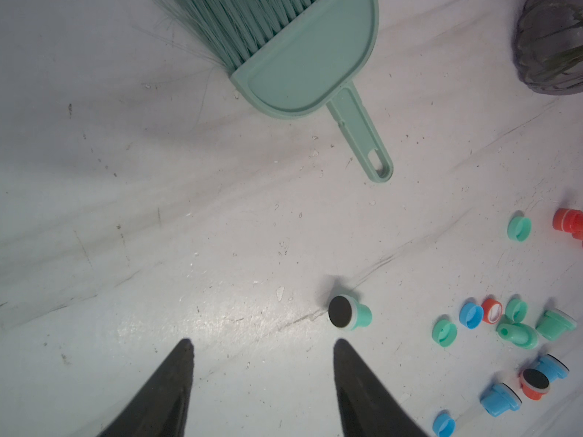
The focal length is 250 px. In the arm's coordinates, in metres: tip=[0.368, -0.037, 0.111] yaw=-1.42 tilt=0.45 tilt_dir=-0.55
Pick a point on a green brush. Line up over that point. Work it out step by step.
Green brush: at (290, 45)
Where the gripper would land: (229, 269)
Error right in the picture ≈ 0.041 m
Error up in the picture ≈ 0.143 m
Picture right, in the arm's axes = (cos(yaw), sin(yaw)) = (cos(-1.42), sin(-1.42)) = (0.150, -0.989)
Picture up, in the arm's axes = (-sin(yaw), cos(yaw)) = (0.989, 0.150)
Move = error right * picture right + error up * picture up = 0.041 * (0.150, -0.989) + 0.143 * (0.989, 0.150) = (0.148, -0.019) m
Target = tip + move = (0.368, -0.037) + (0.148, -0.019) = (0.516, -0.056) m
Distance to move = sqrt(0.148^2 + (-0.019)^2) = 0.149 m
Lined up before moving (within 0.02 m)? 0.149 >= 0.02, so no
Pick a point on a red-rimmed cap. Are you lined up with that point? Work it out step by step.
Red-rimmed cap: at (491, 307)
Where the gripper would land: (229, 269)
Error right in the picture ≈ 0.295 m
Error up in the picture ≈ -0.073 m
Picture right, in the arm's axes = (cos(yaw), sin(yaw)) = (cos(-1.42), sin(-1.42)) = (0.150, -0.989)
Picture up, in the arm's axes = (-sin(yaw), cos(yaw)) = (0.989, 0.150)
Move = error right * picture right + error up * picture up = 0.295 * (0.150, -0.989) + (-0.073) * (0.989, 0.150) = (-0.028, -0.303) m
Target = tip + move = (0.368, -0.037) + (-0.028, -0.303) = (0.340, -0.340) m
Distance to move = sqrt((-0.028)^2 + (-0.303)^2) = 0.304 m
Lined up (within 0.02 m)? 0.304 >= 0.02, so no
